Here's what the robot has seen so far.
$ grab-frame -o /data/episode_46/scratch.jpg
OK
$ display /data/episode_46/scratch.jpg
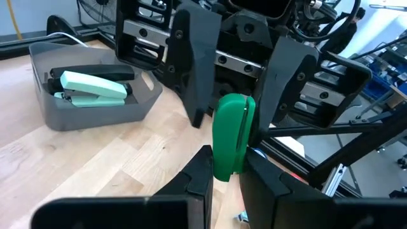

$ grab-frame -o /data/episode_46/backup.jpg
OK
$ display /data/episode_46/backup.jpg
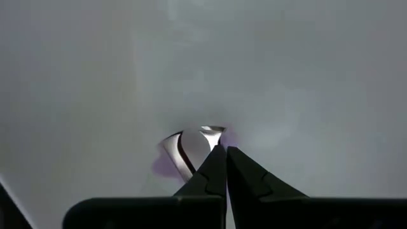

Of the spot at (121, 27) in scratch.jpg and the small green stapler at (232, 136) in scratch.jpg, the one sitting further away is the spot at (121, 27) in scratch.jpg.
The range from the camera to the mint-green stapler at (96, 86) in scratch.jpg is thirty-six centimetres.
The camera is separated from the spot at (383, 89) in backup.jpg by twelve centimetres.
